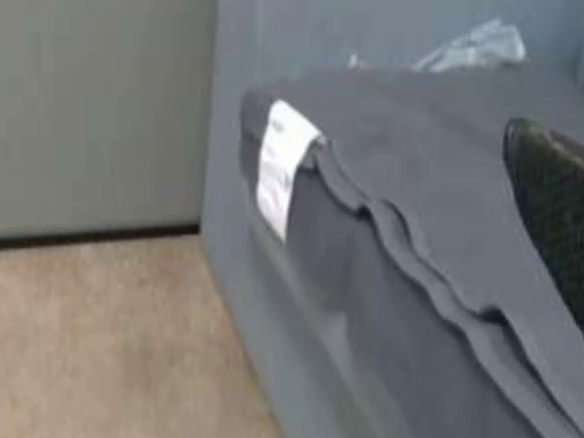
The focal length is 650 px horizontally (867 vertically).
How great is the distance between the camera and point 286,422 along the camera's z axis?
71.9 centimetres

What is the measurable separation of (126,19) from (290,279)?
44.3 cm

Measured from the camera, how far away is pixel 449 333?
40.0cm

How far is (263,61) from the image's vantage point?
77.9cm

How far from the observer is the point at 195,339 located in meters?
0.841

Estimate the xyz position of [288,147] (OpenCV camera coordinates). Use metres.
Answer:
(-0.005, -0.049, 0.592)

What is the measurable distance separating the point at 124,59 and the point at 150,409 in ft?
1.256

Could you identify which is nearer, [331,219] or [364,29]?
[331,219]

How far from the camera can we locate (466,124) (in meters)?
0.652

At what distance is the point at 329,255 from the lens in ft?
1.719

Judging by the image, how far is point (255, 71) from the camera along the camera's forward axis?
2.567 feet

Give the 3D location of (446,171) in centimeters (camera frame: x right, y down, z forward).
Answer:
(12.0, -2.9, 53.9)

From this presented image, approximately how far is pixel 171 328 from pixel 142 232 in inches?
7.78

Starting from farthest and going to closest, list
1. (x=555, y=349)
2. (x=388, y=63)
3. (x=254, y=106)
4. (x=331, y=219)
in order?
(x=388, y=63)
(x=254, y=106)
(x=331, y=219)
(x=555, y=349)

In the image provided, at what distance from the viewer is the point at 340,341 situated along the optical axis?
0.518 meters

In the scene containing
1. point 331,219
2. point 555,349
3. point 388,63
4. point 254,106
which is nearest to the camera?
point 555,349

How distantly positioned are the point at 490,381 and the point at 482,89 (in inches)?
17.24

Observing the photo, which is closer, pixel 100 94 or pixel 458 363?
pixel 458 363

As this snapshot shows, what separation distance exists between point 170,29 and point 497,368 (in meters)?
0.665

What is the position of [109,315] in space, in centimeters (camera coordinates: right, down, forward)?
(-24.4, 9.6, 84.1)

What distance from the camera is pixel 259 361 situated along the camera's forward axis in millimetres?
782

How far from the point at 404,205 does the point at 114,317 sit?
19.29 inches

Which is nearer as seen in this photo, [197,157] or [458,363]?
[458,363]
